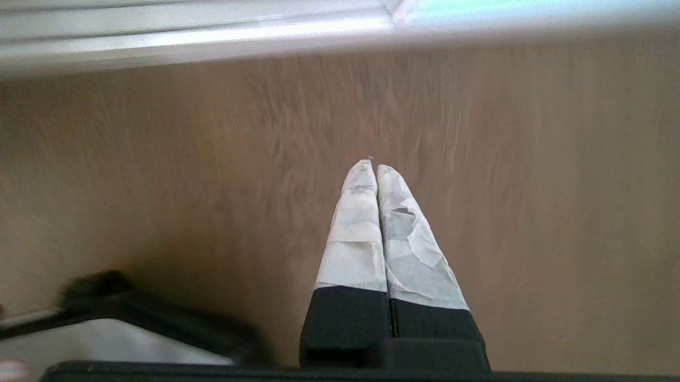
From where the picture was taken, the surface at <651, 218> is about 0.828 m away.
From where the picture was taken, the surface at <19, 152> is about 0.593 m away.
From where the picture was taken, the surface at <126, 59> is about 0.588 m away.
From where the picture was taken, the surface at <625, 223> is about 0.821 m away.
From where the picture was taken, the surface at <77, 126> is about 0.603 m away.
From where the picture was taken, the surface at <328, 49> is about 0.655 m away.
